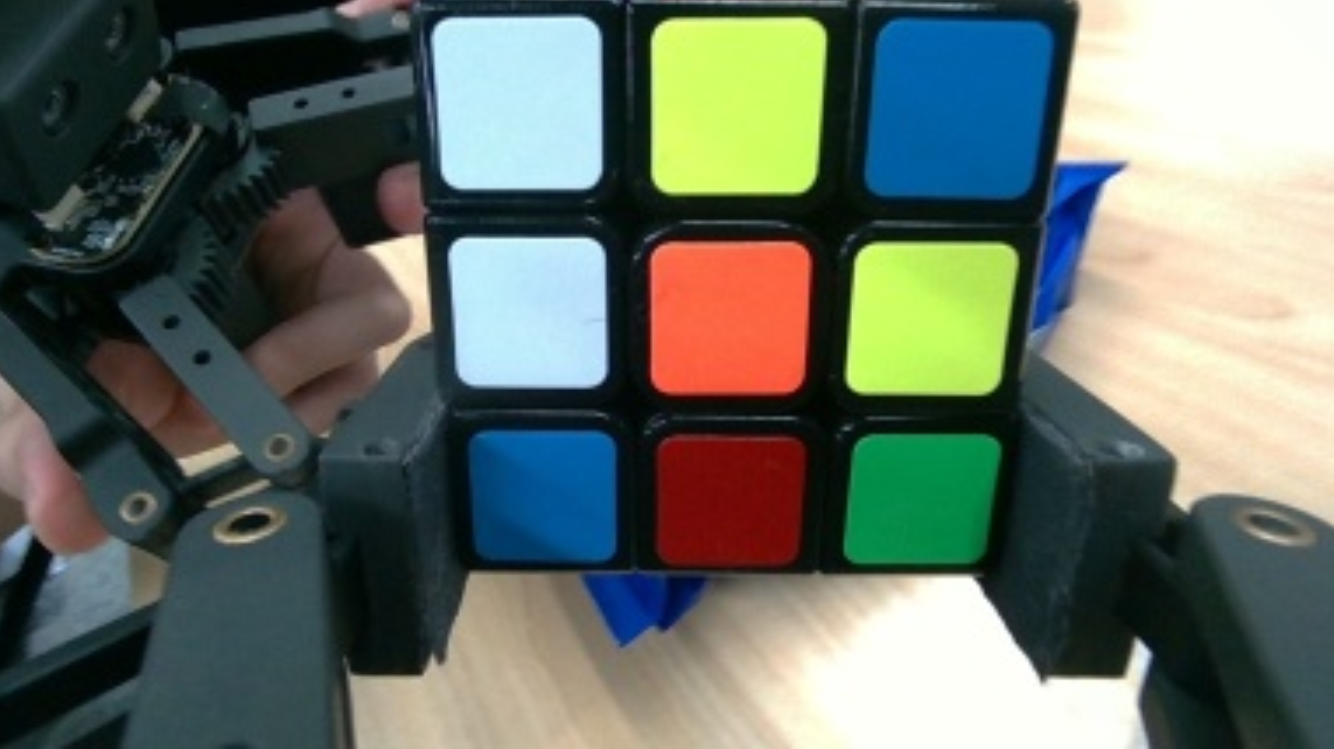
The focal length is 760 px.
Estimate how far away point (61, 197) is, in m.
0.135
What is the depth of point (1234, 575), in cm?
5.8
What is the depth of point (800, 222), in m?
0.073
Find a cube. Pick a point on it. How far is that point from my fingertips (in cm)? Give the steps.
Where the fingertips would meet: at (705, 373), depth ≈ 11.2 cm
Cube: at (730, 285), depth ≈ 7.5 cm
Forward = object depth − fingertip depth = 7.5 − 11.2 = -3.7 cm
Right of the fingertips ≈ -0.1 cm
Down from the fingertips ≈ -1.1 cm
Straight-line distance = √(forward² + right² + down²) = √((-3.7)² + (-0.1)² + (-1.1)²) = 3.9 cm
